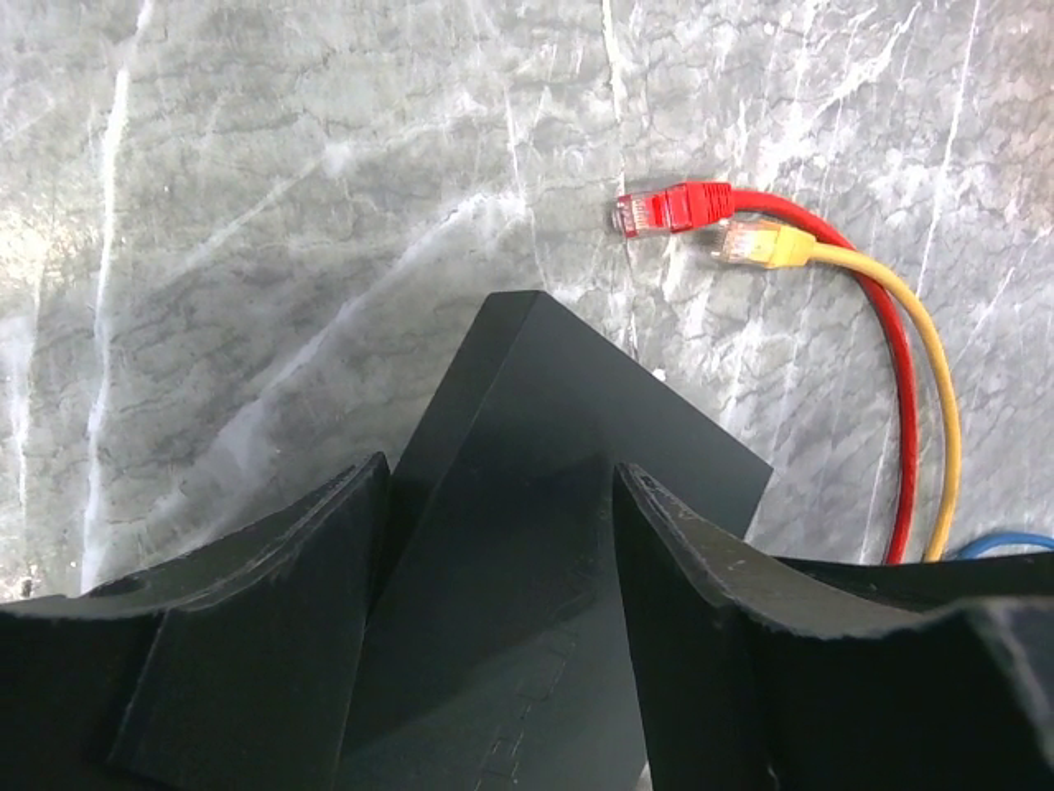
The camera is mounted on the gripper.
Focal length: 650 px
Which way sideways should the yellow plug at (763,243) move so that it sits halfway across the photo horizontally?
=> Left
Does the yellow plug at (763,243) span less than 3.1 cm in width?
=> Yes
